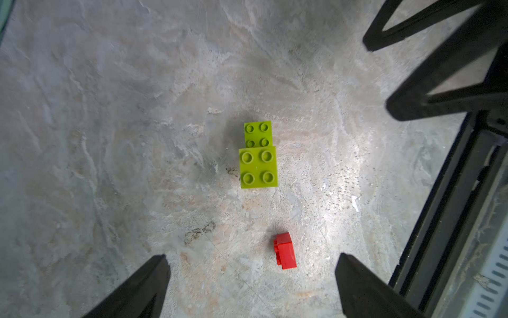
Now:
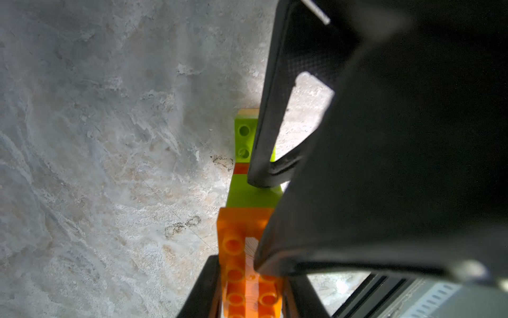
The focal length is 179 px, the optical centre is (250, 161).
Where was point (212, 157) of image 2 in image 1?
[227, 169]
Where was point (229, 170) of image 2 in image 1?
[239, 179]
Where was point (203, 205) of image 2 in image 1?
[218, 211]
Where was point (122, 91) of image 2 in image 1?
[171, 125]
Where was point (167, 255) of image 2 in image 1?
[183, 264]
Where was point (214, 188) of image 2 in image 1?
[228, 195]
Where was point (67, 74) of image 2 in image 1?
[140, 117]
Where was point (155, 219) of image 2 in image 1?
[178, 224]
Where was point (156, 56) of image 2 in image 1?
[195, 103]
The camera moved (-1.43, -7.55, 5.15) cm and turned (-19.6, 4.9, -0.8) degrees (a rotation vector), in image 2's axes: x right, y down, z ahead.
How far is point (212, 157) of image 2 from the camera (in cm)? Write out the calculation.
Match in image 1: (227, 169)
Lens distortion: small
With the camera's turn undone = (227, 169) rotated by (19.6, -4.9, 0.8) degrees = (210, 105)
Parallax in y = 105 − 157 = -52 px
Pixels from centre = 105 − 161 = -56 px
Depth = (focal length × move down − pixels from centre × move ahead) ÷ parallax = (179 × (-7.55) − (-56) × 5.15) ÷ (-52) = (-1351.45 − (-288.4)) ÷ (-52) = -1063.05 ÷ (-52) = 20.4 cm
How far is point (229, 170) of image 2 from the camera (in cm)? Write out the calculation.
Match in image 1: (239, 179)
Lens distortion: small
With the camera's turn undone = (239, 179) rotated by (19.6, -4.9, 0.8) degrees = (223, 116)
Parallax in y = 116 − 170 = -54 px
Pixels from centre = 116 − 161 = -45 px
Depth = (focal length × move down − pixels from centre × move ahead) ÷ parallax = (179 × (-7.55) − (-45) × 5.15) ÷ (-54) = (-1351.45 − (-231.75)) ÷ (-54) = -1119.7 ÷ (-54) = 20.7 cm
